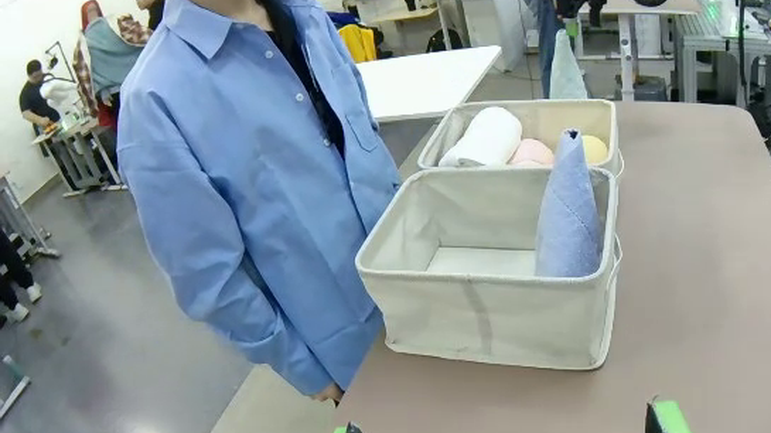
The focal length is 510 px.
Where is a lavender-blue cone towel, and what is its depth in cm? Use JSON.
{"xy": [569, 210], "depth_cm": 57.8}
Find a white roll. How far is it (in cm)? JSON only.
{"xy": [481, 139], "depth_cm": 76.6}
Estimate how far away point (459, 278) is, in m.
0.524
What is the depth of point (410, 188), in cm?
70.2
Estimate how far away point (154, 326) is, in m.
2.297
